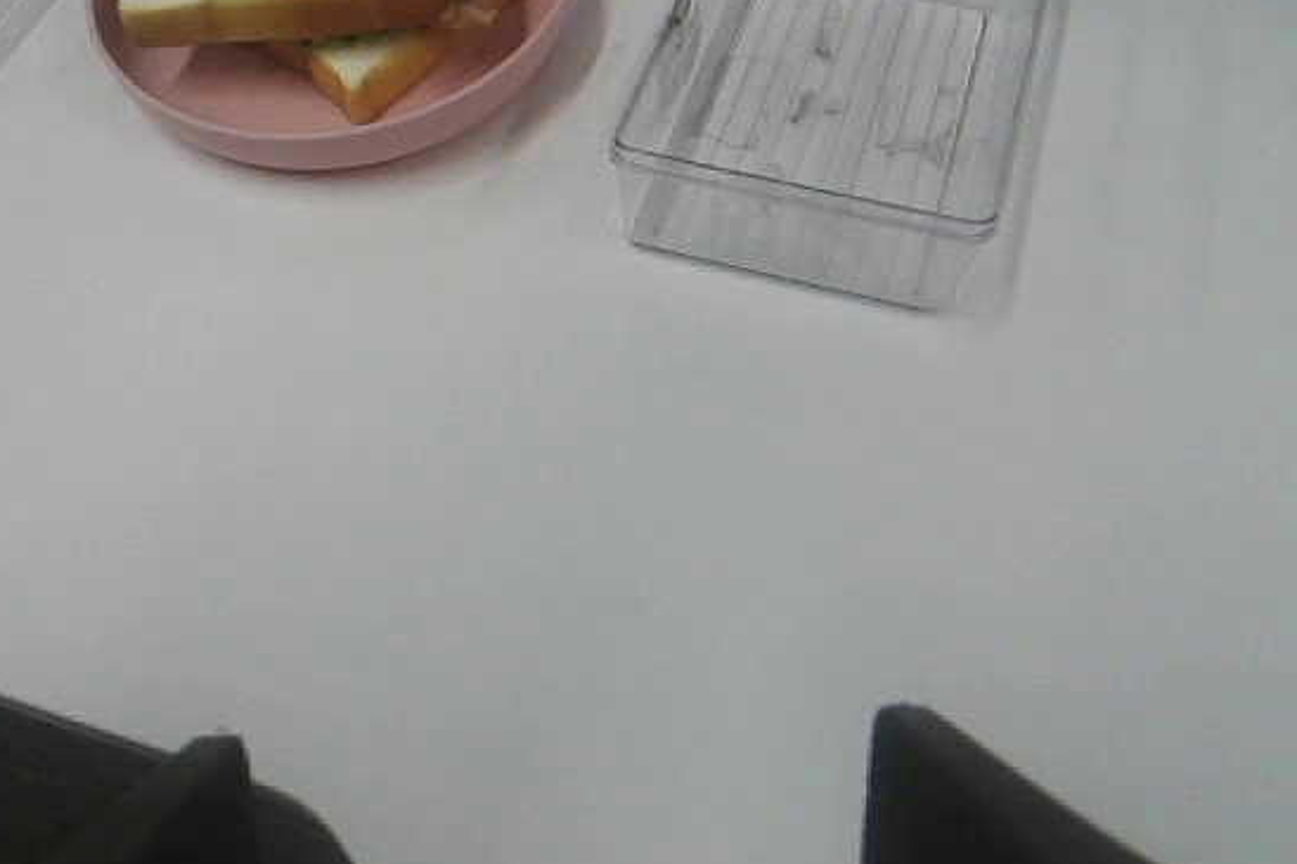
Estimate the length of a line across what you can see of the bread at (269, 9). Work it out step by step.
True size: about 12.4 cm
Endpoints: (119, 9), (443, 9)
Apparent size = 443 - 119 = 324 px
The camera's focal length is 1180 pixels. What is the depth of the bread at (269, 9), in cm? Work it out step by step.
Depth = focal length * true size / apparent size = 1180 * 12.4 / 324 = 45.2 cm
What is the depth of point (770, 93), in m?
0.487
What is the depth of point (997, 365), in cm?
41.4
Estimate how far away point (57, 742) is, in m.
0.370
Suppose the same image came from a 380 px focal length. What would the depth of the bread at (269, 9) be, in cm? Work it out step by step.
Depth = focal length * true size / apparent size = 380 * 12.4 / 324 = 14.5 cm
